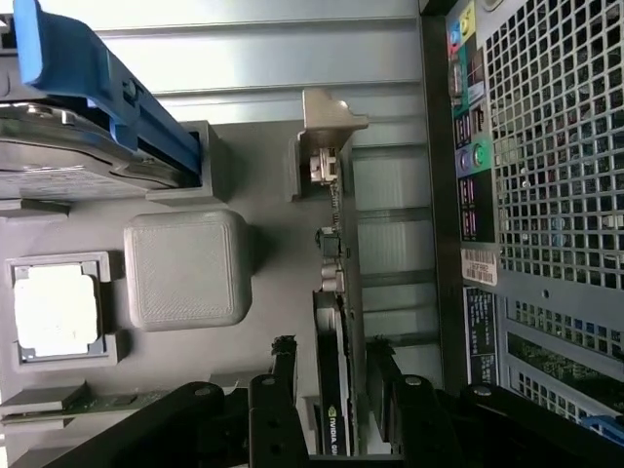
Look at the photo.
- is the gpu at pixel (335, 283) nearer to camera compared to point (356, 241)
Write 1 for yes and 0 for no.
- 1
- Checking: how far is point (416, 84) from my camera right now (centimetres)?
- 24.0cm
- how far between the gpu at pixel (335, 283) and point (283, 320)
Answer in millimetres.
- 85mm
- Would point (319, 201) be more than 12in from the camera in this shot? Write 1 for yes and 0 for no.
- 0
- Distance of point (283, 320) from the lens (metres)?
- 0.235m
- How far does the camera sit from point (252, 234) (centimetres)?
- 23.3cm
